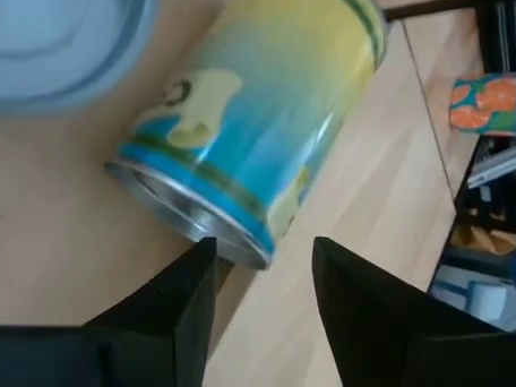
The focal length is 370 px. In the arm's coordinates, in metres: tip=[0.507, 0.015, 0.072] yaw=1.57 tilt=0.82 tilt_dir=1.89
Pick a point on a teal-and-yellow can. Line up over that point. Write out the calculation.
Teal-and-yellow can: at (222, 153)
Going straight down, the gripper lands at: (259, 249)
Error right in the picture ≈ -0.010 m
Error up in the picture ≈ 0.029 m
Picture right, in the arm's axes = (cos(yaw), sin(yaw)) = (cos(1.57), sin(1.57)) = (0.001, 1.000)
Picture up, in the arm's axes = (-sin(yaw), cos(yaw)) = (-1.000, 0.001)
Move = error right × picture right + error up × picture up = -0.010 × (0.001, 1.000) + 0.029 × (-1.000, 0.001) = (-0.029, -0.010) m
Goal = tip + move = (0.507, 0.015) + (-0.029, -0.010) = (0.478, 0.005) m
Distance to move = √((-0.029)² + (-0.010)²) = 0.031 m
Lined up already (within 0.02 m)? 0.031 ≥ 0.02, so no
